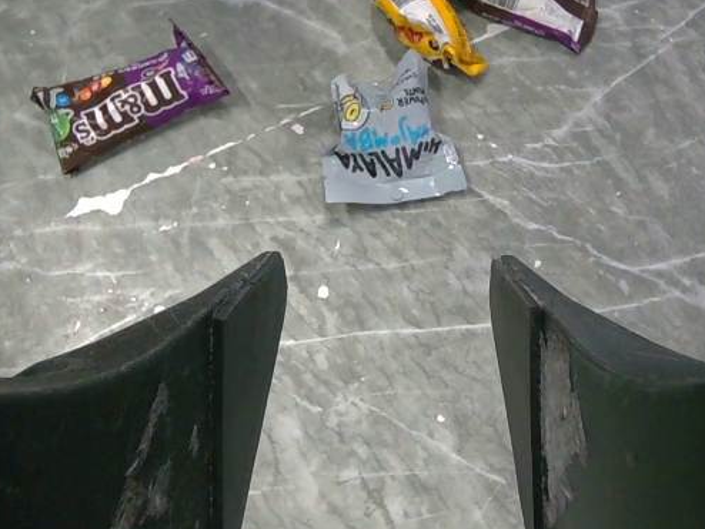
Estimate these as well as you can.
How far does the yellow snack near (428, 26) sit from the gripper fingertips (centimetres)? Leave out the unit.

25.2

